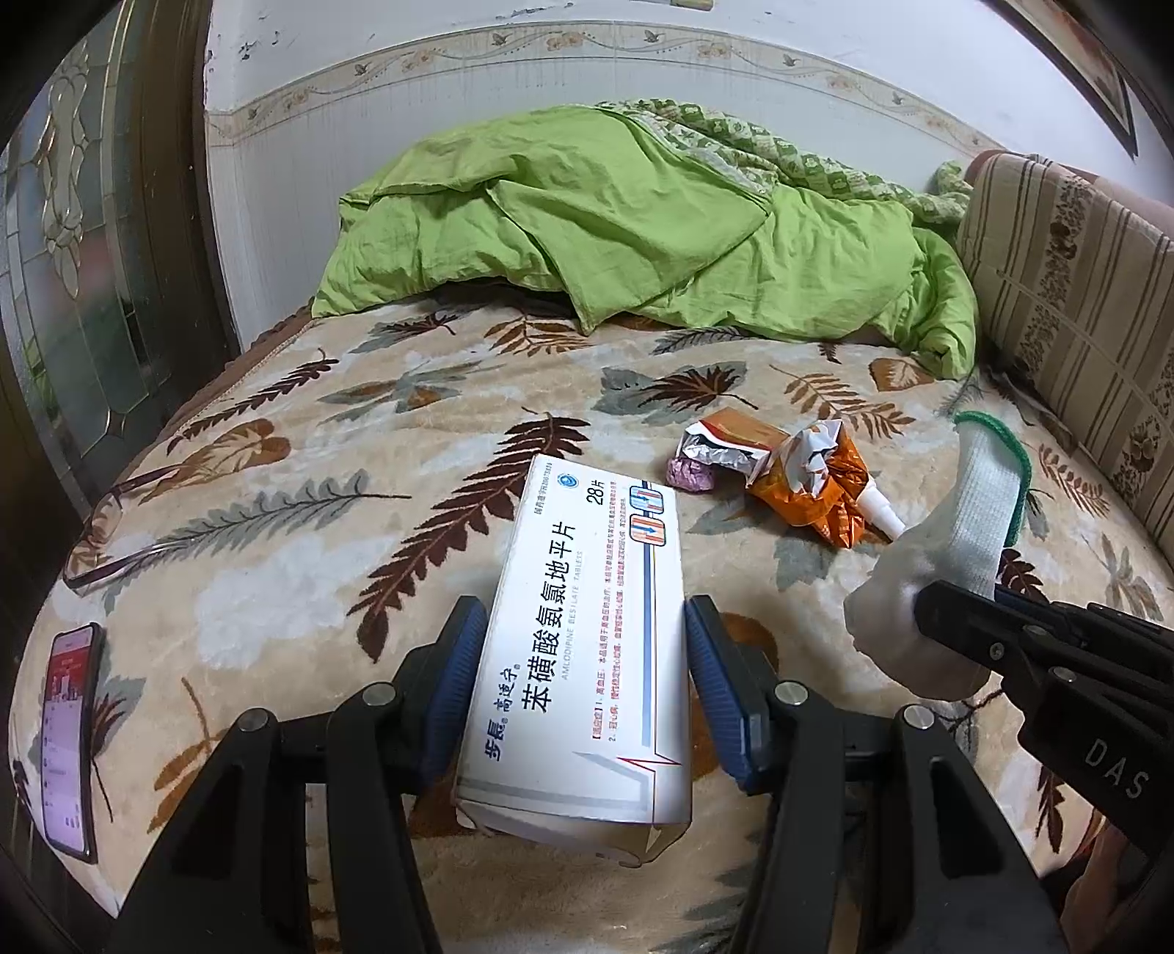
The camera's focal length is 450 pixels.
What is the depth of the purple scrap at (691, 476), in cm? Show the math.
True span ~ 3.4 cm
Edges: (667, 467), (715, 485)
Span in the image = sqrt((715 - 667)**2 + (485 - 467)**2) = 51 px
Distance from the camera = focal length * true span / span in the image = 450 * 3.4 / 51 = 30.0 cm
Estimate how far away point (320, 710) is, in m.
0.155
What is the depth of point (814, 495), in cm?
23.6
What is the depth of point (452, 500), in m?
0.275
